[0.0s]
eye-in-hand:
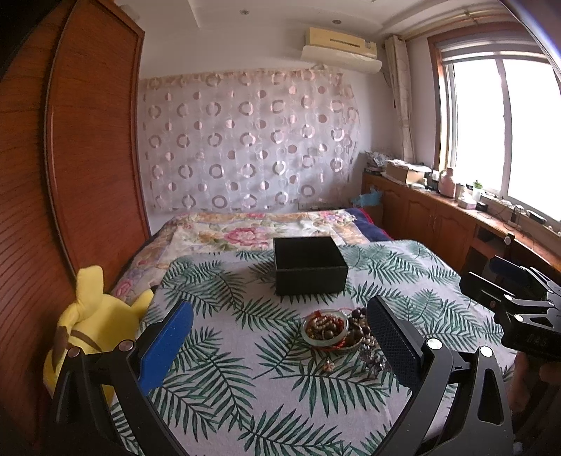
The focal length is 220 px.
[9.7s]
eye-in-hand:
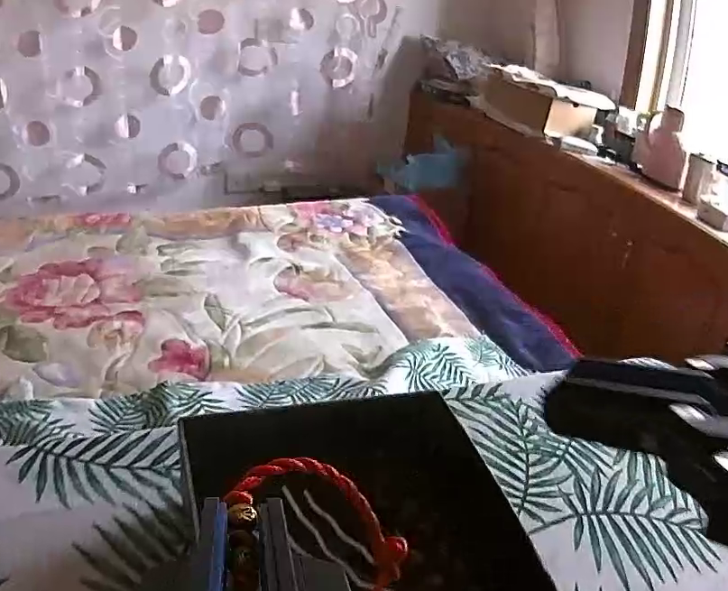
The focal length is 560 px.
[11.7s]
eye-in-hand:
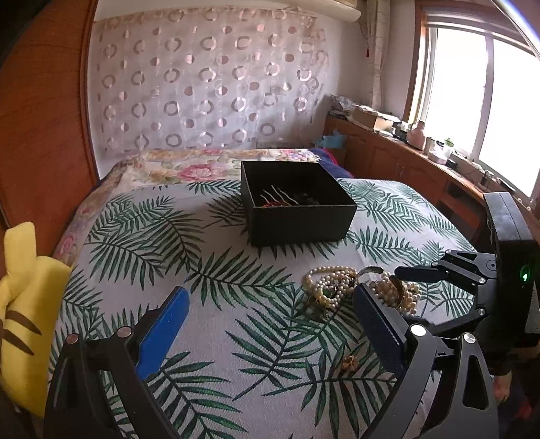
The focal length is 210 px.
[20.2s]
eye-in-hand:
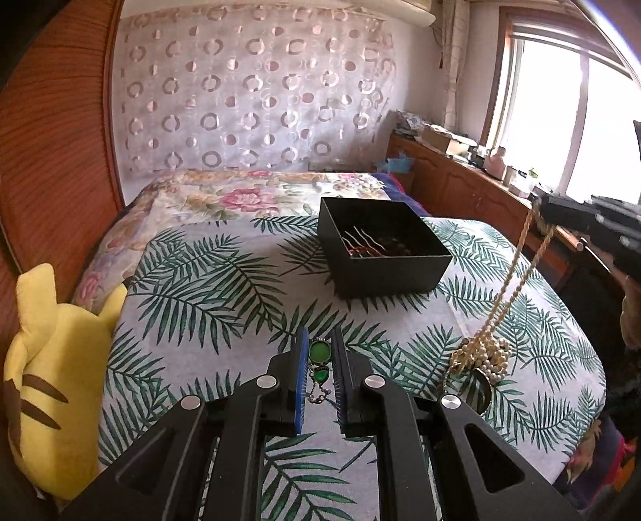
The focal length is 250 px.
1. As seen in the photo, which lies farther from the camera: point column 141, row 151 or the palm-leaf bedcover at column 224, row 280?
point column 141, row 151
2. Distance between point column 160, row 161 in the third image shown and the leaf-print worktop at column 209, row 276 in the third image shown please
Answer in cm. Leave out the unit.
116
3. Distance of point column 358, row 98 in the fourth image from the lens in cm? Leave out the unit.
169
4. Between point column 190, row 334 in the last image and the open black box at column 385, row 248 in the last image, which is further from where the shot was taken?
open black box at column 385, row 248 in the last image
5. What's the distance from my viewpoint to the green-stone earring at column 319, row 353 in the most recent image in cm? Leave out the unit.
12
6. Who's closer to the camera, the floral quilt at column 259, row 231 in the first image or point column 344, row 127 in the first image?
floral quilt at column 259, row 231 in the first image
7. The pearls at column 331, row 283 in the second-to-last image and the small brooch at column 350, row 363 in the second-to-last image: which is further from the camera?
pearls
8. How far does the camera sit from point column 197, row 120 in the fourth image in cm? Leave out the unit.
146
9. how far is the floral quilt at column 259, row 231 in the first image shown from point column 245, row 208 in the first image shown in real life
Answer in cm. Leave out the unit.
97
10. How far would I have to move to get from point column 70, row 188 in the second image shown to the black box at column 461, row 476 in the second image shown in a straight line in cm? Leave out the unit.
190
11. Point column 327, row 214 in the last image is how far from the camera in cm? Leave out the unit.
28
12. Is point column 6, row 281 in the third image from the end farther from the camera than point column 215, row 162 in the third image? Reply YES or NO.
NO.
